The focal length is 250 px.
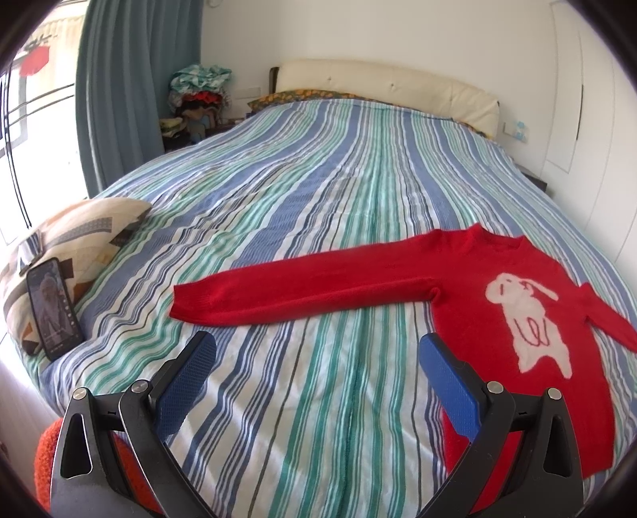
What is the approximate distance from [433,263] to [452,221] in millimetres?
175

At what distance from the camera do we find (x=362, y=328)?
251 mm

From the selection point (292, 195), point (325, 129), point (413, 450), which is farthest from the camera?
point (325, 129)

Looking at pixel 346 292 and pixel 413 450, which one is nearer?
pixel 413 450

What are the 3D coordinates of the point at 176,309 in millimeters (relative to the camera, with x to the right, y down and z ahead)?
(-163, 57, 244)

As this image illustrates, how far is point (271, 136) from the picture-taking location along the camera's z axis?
1099 millimetres

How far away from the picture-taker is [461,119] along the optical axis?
128.1 centimetres

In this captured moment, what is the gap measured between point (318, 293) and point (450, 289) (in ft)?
0.582

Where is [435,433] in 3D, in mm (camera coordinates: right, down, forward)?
(103, 151, 157)

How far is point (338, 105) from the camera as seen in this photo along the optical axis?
1319mm

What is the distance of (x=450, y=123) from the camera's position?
1.248 m

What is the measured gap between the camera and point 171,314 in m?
0.237

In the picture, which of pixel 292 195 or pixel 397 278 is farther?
pixel 292 195

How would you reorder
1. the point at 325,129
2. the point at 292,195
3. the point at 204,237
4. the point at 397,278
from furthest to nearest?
the point at 325,129 → the point at 292,195 → the point at 204,237 → the point at 397,278

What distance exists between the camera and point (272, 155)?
2.686ft

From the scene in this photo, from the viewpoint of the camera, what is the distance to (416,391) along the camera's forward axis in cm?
19.5

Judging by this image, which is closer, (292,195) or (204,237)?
(204,237)

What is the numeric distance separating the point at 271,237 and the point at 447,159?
39.92 inches

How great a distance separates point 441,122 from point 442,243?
1.340 metres

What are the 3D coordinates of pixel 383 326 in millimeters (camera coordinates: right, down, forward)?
(71, 73, 254)

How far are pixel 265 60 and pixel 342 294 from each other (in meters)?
2.084

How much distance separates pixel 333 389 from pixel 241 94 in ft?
7.420

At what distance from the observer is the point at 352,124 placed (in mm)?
1236
